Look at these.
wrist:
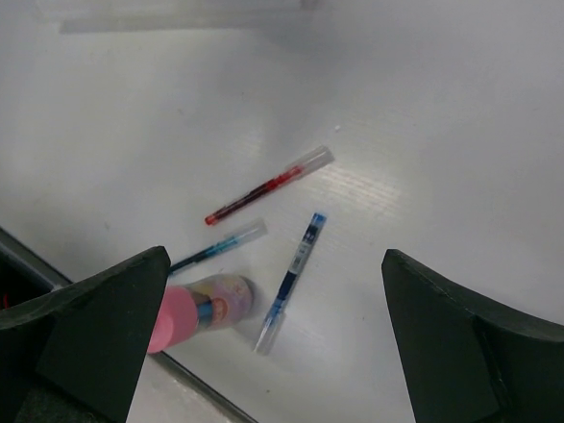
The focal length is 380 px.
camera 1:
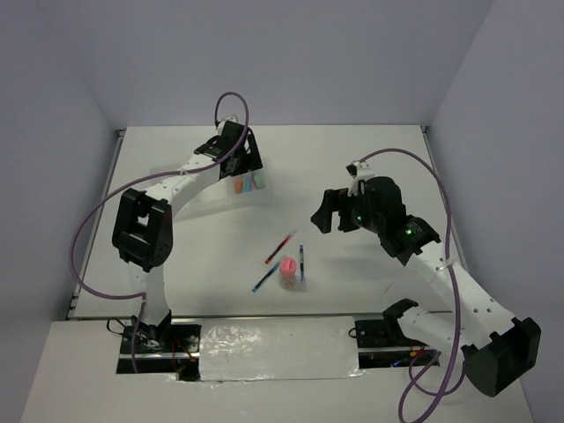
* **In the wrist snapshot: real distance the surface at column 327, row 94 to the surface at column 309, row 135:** 40 mm.
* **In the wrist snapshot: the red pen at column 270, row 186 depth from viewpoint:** 357 mm.
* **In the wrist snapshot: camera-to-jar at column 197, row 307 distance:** 281 mm.
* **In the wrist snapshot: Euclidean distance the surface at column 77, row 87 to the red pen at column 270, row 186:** 310 mm.
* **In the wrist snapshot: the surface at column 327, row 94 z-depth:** 345 mm.
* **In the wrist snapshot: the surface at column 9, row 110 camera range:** 532 mm.
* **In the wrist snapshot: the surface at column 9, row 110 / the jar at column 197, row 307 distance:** 461 mm.
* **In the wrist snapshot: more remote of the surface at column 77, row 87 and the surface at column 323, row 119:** The surface at column 77, row 87.
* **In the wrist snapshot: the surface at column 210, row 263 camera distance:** 382 mm.
